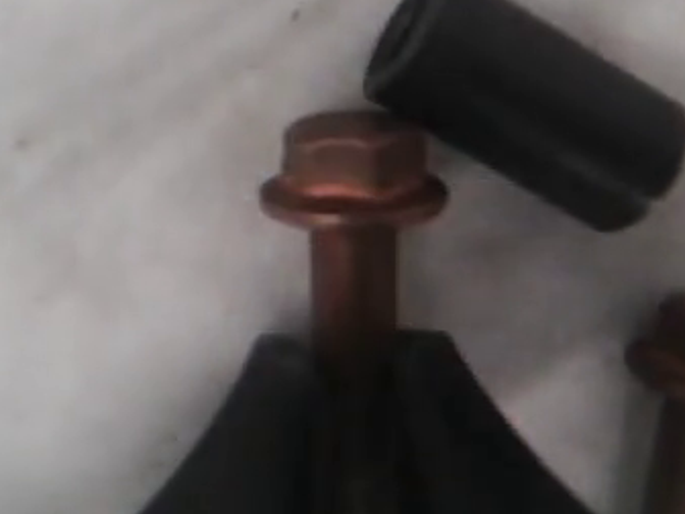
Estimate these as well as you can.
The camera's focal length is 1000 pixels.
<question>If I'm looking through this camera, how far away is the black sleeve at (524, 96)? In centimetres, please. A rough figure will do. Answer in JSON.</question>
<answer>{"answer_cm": 11}</answer>
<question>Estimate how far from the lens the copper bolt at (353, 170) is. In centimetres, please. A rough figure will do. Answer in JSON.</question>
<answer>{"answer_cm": 11}</answer>
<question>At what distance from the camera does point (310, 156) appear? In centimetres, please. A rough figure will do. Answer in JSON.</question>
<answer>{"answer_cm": 11}</answer>
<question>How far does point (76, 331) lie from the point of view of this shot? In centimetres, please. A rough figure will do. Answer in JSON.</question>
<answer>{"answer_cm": 13}</answer>
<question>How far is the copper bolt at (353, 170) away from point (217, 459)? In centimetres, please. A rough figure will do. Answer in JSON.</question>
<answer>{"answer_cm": 4}</answer>
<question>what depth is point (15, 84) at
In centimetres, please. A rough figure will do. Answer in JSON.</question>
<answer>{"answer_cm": 13}</answer>
